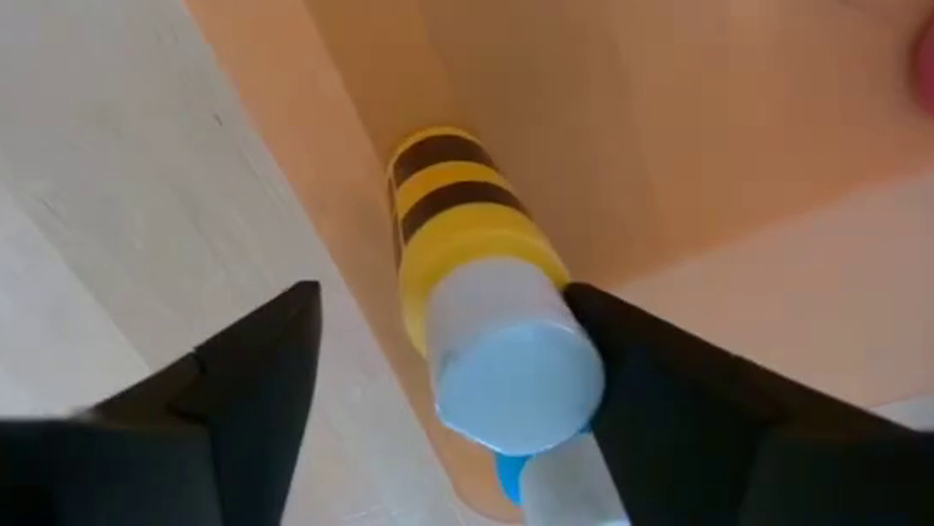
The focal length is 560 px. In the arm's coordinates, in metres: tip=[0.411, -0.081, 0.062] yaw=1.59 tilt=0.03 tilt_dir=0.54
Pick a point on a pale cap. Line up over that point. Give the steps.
Pale cap: pixel (476, 294)
Going straight down, the gripper lands at: (449, 307)
Gap right in the picture ≈ 0.002 m
Gap up in the picture ≈ 0.012 m
Picture right, in the arm's axes = (cos(yaw), sin(yaw)) = (cos(1.59), sin(1.59)) = (-0.019, 1.000)
Picture up, in the arm's axes = (-sin(yaw), cos(yaw)) = (-1.000, -0.019)
Move = gap right * picture right + gap up * picture up = 0.002 * (-0.019, 1.000) + 0.012 * (-1.000, -0.019) = (-0.012, 0.002) m
Goal = tip + move = (0.411, -0.081) + (-0.012, 0.002) = (0.399, -0.079) m
Distance to move = sqrt((-0.012)^2 + 0.002^2) = 0.012 m
Lined up before moving (within 0.02 m)? 0.012 < 0.02, so yes
